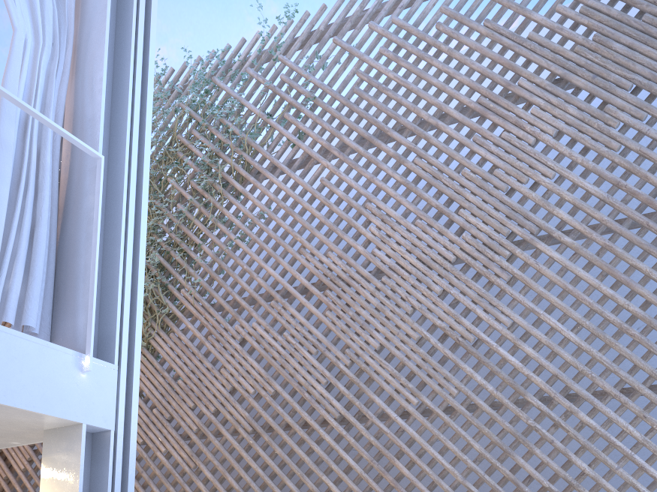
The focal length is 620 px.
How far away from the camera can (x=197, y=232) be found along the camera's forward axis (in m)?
4.11

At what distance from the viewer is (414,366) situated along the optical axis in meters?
3.04

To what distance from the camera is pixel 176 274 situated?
399 centimetres

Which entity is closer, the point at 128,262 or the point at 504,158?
the point at 128,262

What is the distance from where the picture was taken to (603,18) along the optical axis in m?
3.43

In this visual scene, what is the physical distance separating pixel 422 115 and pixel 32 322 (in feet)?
8.50

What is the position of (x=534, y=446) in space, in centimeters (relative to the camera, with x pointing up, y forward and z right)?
(-83, 262, 91)

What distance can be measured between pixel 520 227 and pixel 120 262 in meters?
2.05

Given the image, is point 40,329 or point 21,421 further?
point 40,329

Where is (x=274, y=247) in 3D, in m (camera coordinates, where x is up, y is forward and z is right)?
(-0.02, 3.82, -0.31)

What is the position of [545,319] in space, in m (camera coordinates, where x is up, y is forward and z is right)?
(-0.31, 2.87, 0.98)

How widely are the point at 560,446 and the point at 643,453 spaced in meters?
1.15

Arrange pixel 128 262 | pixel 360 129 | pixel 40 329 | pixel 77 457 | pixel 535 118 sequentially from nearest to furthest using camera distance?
pixel 77 457
pixel 40 329
pixel 128 262
pixel 535 118
pixel 360 129

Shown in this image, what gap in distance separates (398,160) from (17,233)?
232 cm

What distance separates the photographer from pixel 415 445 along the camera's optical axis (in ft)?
13.5

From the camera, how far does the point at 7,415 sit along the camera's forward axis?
1.34 m

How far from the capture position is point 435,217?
343cm

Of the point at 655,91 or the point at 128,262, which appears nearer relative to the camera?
the point at 128,262

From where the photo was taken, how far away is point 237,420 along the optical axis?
3.41 m

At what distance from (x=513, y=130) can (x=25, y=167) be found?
7.80 ft

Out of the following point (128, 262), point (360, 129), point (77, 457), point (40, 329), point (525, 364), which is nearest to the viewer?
point (77, 457)

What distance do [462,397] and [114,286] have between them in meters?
2.95

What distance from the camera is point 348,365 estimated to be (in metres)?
3.21
